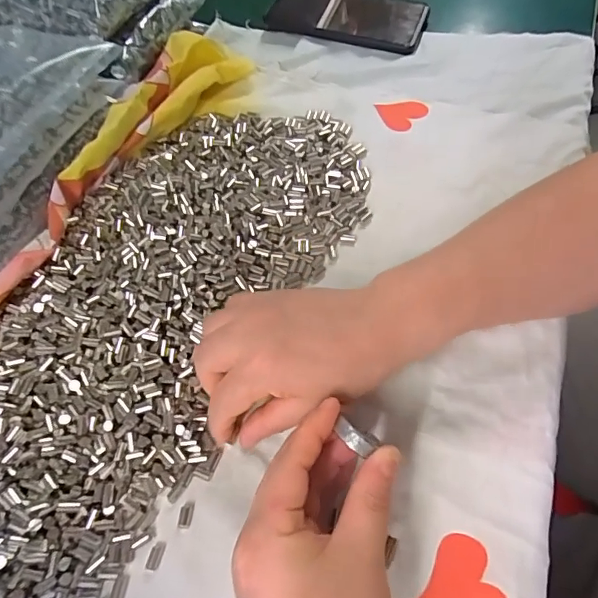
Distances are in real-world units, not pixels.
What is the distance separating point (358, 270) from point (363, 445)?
5.78 inches

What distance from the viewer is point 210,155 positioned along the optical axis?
401 millimetres

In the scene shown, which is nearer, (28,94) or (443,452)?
(443,452)

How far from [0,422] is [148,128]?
0.248 m

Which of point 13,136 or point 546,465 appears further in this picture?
point 13,136

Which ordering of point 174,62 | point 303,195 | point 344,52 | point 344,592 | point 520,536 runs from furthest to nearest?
1. point 344,52
2. point 174,62
3. point 303,195
4. point 520,536
5. point 344,592

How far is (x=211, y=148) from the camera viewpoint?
405 millimetres

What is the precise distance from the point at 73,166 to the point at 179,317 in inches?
5.96

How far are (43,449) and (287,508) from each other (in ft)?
0.526

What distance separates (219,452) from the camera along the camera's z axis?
0.976 ft

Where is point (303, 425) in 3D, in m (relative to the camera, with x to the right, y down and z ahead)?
(0.003, 0.062, 0.240)

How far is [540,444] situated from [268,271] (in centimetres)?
20.7

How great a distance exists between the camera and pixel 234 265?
348 mm

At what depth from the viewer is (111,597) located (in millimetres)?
270

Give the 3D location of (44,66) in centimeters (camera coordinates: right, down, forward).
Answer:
(-18.2, -16.8, 34.8)

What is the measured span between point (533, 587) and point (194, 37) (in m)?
0.485

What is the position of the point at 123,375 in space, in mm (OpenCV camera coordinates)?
(-109, 47, 312)

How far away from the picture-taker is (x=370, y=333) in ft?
0.843

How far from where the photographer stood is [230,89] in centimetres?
45.5

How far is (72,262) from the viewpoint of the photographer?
360mm

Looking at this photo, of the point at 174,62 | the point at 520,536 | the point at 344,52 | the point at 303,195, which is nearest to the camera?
the point at 520,536

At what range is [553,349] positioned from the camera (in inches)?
11.73

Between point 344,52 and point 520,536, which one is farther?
point 344,52
